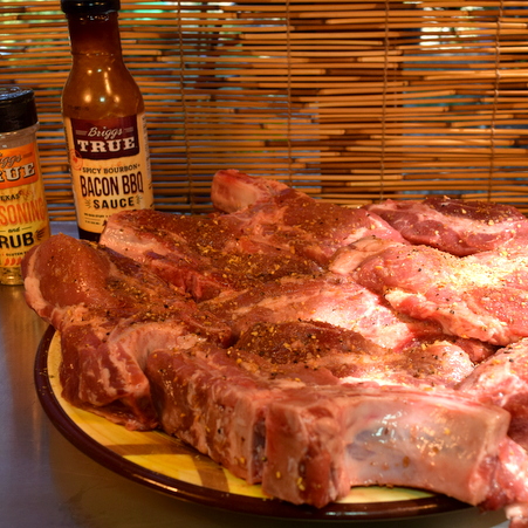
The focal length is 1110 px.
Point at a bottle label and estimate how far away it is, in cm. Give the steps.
Pixel: (9, 201)
Opposite edges: (4, 149), (15, 267)
Size in pixels = sqrt((15 - 4)**2 + (267 - 149)**2) = 119 px
True size ~ 8.3 cm
Depth = focal length * true size / size in pixels = 1110 * 8.3 / 119 = 77.4 cm
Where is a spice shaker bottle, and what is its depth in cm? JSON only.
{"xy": [5, 176], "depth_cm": 75.9}
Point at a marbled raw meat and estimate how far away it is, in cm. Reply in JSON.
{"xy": [341, 429], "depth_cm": 54.4}
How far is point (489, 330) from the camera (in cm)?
62.1
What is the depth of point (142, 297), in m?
0.653
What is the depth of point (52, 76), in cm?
87.1
